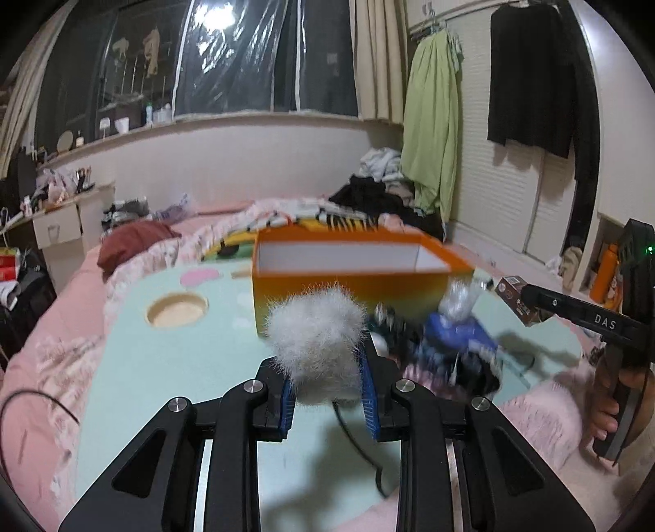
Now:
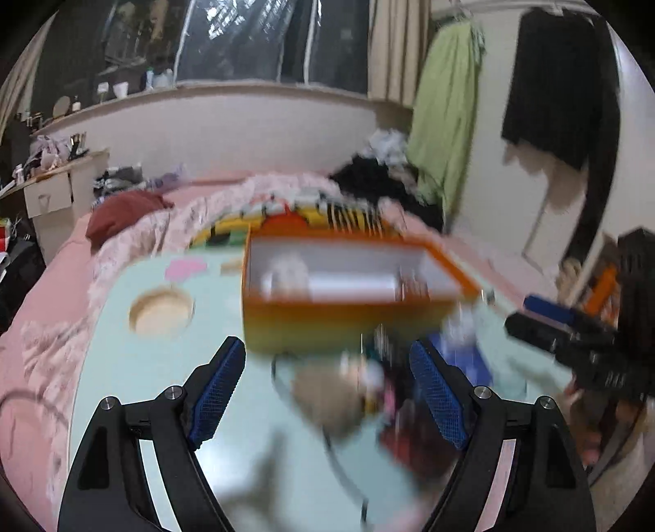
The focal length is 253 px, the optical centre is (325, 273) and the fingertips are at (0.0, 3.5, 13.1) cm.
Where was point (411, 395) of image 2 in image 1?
[415, 359]
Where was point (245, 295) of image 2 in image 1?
[256, 279]
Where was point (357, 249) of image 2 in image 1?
[354, 247]
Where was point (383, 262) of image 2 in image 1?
[380, 257]
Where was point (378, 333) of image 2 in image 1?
[378, 310]
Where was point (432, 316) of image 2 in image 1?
[432, 298]
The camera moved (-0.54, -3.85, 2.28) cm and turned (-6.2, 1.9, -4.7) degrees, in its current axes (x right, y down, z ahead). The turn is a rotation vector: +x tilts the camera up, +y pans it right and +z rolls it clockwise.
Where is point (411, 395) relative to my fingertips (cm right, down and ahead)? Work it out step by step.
In image 1: (415, 359)
Lens distortion: too large to triangulate
Depth ~ 15.9 cm
Right of the camera ~ 6.2 cm
Down from the camera ~ 8.8 cm
From the fingertips = (right, down, depth) - fingertips = (6.2, 8.8, 15.9) - (0.0, 3.5, 13.1) = (6.2, 5.3, 2.8) cm
Between the fingers? no
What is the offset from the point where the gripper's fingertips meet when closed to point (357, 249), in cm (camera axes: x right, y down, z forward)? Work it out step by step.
In image 1: (354, 247)
Lens distortion: small
With the camera's turn undone = (354, 247) rotated by (6.2, -1.9, 4.7) degrees = (349, 221)
Parallax in y = 221 - 249 = -28 px
Pixels from centre = 221 - 273 = -52 px
Depth = (focal length * move down - pixels from centre * move ahead) / parallax = (253 * (-3.85) - (-52) * 2.28) / (-28) = (-974.05 - (-118.56)) / (-28) = -855.49 / (-28) = 30.6 cm
Right of the camera = (x - centre x) * depth / focal length = (357 - 325) * 30.6 / 253 = 3.9 cm
Down from the camera = (y - centre y) * depth / focal length = (249 - 273) * 30.6 / 253 = -2.9 cm
From the fingertips = (right, down, depth) - fingertips = (3.9, -2.9, 30.6) - (0.0, 3.5, 13.1) = (3.9, -6.4, 17.5) cm
Between the fingers? no
